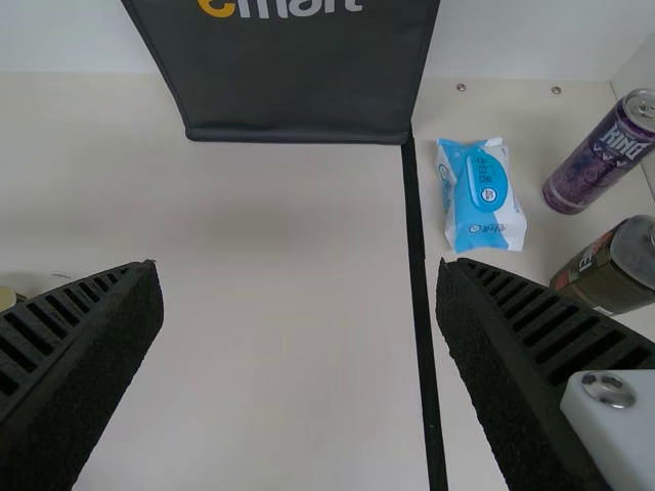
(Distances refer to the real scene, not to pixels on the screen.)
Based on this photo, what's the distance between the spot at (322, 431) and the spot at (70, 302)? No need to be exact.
35 cm
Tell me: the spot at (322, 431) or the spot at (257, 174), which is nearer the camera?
the spot at (322, 431)
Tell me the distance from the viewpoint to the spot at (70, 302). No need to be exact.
9 cm
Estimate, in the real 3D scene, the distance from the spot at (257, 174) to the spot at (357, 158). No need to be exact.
13 cm
